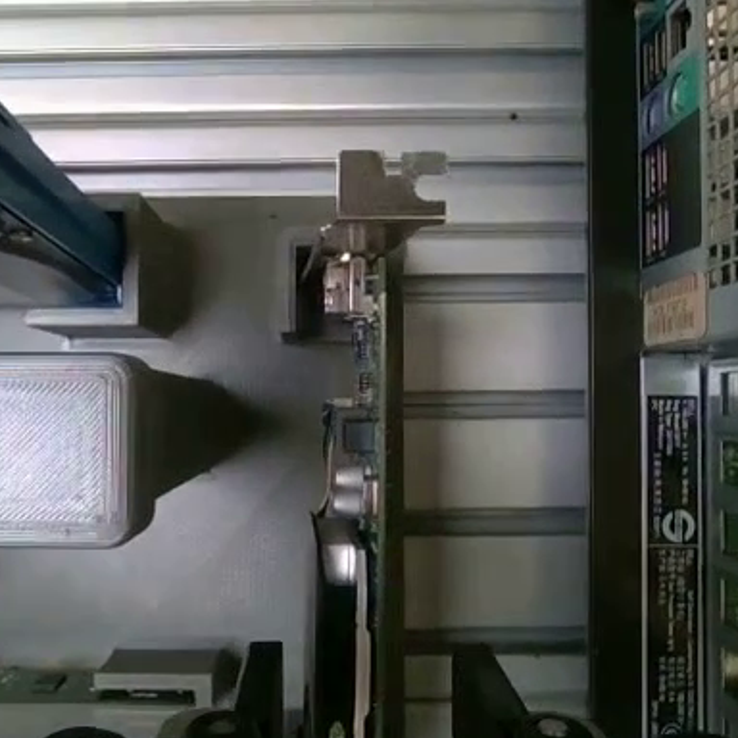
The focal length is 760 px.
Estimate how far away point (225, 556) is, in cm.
24.7
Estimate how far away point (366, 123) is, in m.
0.259
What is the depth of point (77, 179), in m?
0.261
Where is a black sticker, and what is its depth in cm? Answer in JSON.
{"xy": [671, 510], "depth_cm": 23.0}
